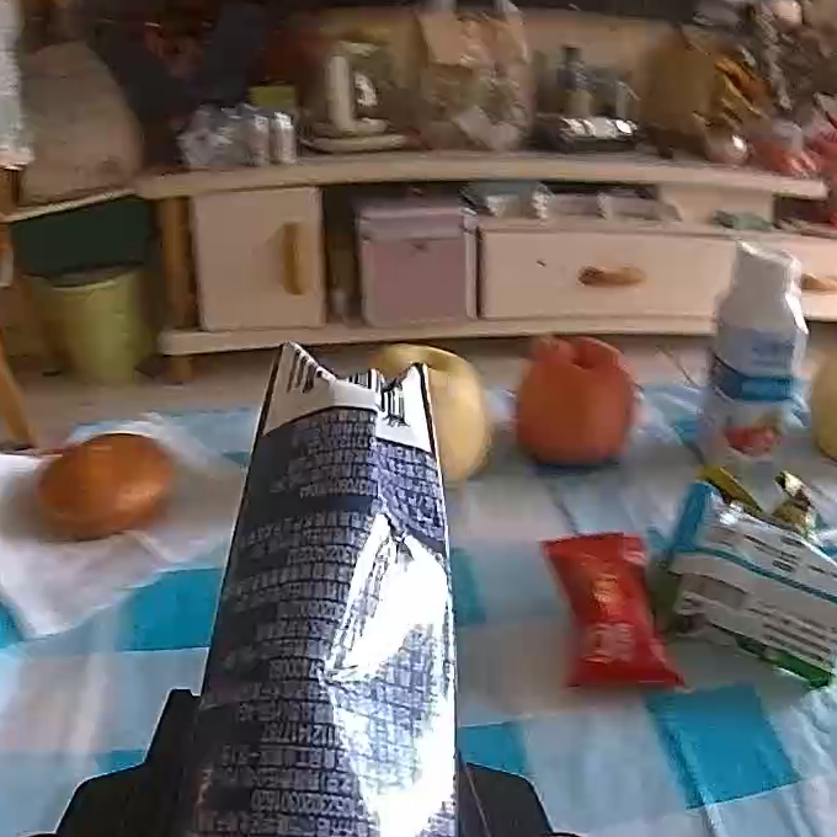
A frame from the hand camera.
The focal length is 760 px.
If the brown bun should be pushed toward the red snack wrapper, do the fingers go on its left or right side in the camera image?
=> left
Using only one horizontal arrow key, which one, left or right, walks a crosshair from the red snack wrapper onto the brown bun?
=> left
